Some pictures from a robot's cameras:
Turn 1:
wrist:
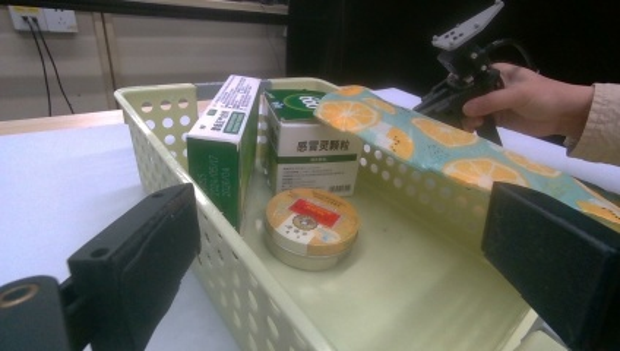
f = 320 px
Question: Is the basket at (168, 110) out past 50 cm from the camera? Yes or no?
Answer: No.

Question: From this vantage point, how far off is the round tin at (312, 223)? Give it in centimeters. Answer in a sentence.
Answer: The depth of the round tin at (312, 223) is 22.8 cm.

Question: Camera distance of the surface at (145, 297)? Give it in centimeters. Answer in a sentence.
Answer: The surface at (145, 297) has a depth from the camera of 6.4 cm.

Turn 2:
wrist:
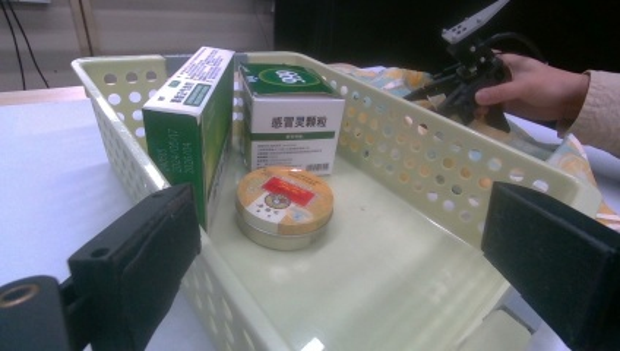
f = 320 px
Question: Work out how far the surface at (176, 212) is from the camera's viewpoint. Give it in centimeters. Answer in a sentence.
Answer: In camera coordinates, the surface at (176, 212) has a depth of 7.9 cm.

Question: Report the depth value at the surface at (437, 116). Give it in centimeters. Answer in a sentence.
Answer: The camera is separated from the surface at (437, 116) by 24.3 cm.

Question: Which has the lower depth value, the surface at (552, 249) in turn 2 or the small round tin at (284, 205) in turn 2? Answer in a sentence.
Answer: Looking at the surface at (552, 249) in turn 2 and the small round tin at (284, 205) in turn 2, what sits nearer the lens is the surface at (552, 249) in turn 2.

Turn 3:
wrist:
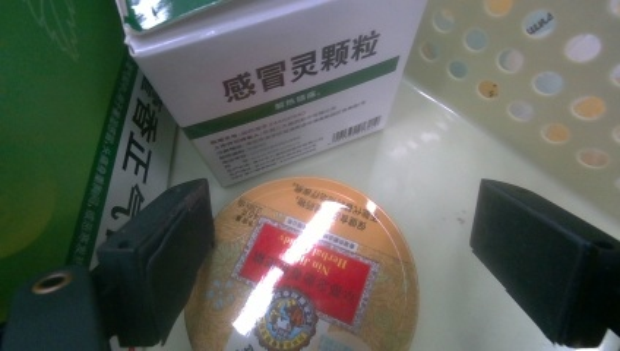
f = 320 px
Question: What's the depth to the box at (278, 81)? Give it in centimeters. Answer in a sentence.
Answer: The z-distance from the camera to the box at (278, 81) is 8.9 cm.

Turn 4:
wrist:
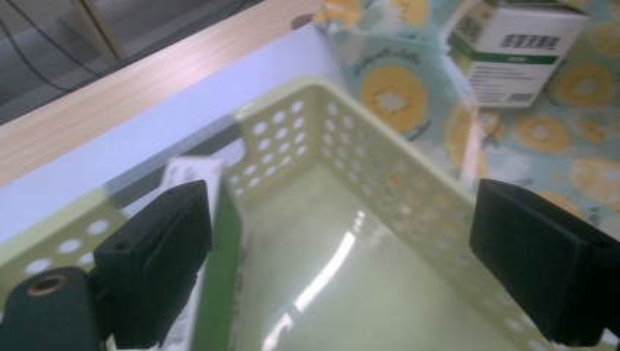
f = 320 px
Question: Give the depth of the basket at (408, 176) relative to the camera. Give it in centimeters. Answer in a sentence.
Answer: By my estimate, the basket at (408, 176) is 18.7 cm from the camera.

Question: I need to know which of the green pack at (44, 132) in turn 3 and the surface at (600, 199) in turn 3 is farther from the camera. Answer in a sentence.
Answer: Measured from the camera, the farther of the green pack at (44, 132) in turn 3 and the surface at (600, 199) in turn 3 is the surface at (600, 199) in turn 3.

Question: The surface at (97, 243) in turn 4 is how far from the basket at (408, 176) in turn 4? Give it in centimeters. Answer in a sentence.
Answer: The basket at (408, 176) in turn 4 and the surface at (97, 243) in turn 4 sit about 17.9 cm from each other.

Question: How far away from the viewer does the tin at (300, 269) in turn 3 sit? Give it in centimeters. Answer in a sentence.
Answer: The distance between the lens and the tin at (300, 269) in turn 3 is 9.6 cm.

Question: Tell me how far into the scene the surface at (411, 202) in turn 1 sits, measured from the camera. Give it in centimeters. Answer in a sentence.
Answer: The surface at (411, 202) in turn 1 lies at roughly 29.2 cm from the camera.

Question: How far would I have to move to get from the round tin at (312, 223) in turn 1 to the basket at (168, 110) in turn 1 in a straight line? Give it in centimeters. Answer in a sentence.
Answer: Between the round tin at (312, 223) in turn 1 and the basket at (168, 110) in turn 1, the distance is 15.8 cm.

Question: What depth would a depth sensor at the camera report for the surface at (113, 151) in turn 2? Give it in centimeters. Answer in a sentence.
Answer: From the lens, the surface at (113, 151) in turn 2 is about 22.3 cm away.

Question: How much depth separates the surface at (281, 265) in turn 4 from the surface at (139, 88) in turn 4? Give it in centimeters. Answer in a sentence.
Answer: The additional distance from the camera to the surface at (139, 88) in turn 4, beyond the surface at (281, 265) in turn 4, is 12.4 cm.

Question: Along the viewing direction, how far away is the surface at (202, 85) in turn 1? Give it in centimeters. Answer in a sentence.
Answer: In camera coordinates, the surface at (202, 85) in turn 1 has a depth of 28.6 cm.

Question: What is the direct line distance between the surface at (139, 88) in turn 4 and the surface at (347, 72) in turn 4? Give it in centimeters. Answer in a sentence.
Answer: Between the surface at (139, 88) in turn 4 and the surface at (347, 72) in turn 4, the distance is 24.7 cm.

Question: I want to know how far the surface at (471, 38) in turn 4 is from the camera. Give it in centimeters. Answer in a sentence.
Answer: The surface at (471, 38) in turn 4 appears at a camera distance of 23.0 cm.

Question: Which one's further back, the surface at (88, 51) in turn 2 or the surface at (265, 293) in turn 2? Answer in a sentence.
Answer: Out of the surface at (88, 51) in turn 2 and the surface at (265, 293) in turn 2, the one further from the camera is the surface at (88, 51) in turn 2.

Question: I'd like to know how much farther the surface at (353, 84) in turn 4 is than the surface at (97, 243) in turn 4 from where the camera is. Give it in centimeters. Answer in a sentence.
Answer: Behind the surface at (97, 243) in turn 4, at a greater camera distance, sits the surface at (353, 84) in turn 4, by 5.8 cm.

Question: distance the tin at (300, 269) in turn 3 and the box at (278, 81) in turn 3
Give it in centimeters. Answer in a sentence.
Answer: The actual distance between the tin at (300, 269) in turn 3 and the box at (278, 81) in turn 3 is close to 5.6 cm.

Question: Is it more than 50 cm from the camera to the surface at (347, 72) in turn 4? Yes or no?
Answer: No.

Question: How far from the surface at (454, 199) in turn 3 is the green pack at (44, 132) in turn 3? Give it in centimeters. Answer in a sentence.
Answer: distance from the green pack at (44, 132) in turn 3 to the surface at (454, 199) in turn 3 is roughly 13.4 cm

